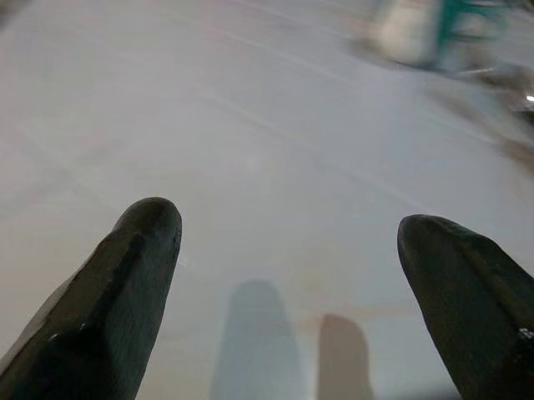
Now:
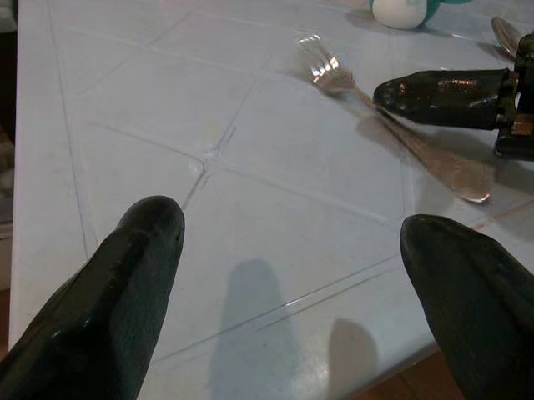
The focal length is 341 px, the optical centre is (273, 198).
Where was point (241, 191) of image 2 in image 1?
[102, 213]
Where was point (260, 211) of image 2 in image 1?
hidden
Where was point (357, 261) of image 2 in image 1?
[168, 326]
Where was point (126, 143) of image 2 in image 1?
[30, 141]
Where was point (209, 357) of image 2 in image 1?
out of view
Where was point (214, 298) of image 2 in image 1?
out of view
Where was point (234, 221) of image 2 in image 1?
[69, 244]
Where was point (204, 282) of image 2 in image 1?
out of view
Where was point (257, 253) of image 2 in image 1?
hidden
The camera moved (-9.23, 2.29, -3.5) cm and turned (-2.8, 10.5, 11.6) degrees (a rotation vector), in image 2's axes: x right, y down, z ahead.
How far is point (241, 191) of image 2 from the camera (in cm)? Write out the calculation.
In image 1: (102, 213)
Lens distortion: small
Without the rotation = (102, 213) rotated by (2.8, -10.5, -11.6) degrees = (22, 242)
Shift in x = 22 - 241 = -219 px
Pixels from centre = 22 - 273 = -251 px
Depth = (focal length · move right - pixels from centre · move ahead) / shift = (341 · (-9.23) - (-251) · (-3.5)) / (-219) = (-3147.43 - 878.5) / (-219) = -4025.93 / (-219) = 18.4 cm
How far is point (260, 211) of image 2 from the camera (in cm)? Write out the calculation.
In image 1: hidden, so can't triangulate
Depth by eye ≈ 17.4 cm
